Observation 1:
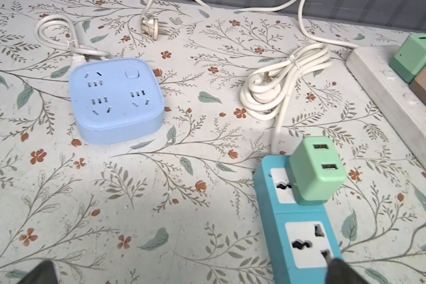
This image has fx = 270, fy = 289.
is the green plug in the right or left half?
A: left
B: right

B

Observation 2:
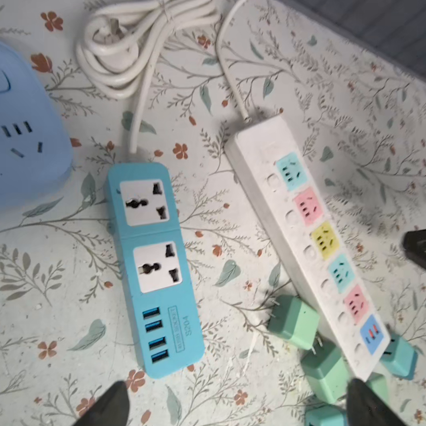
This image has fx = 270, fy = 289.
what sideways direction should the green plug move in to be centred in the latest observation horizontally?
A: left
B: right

A

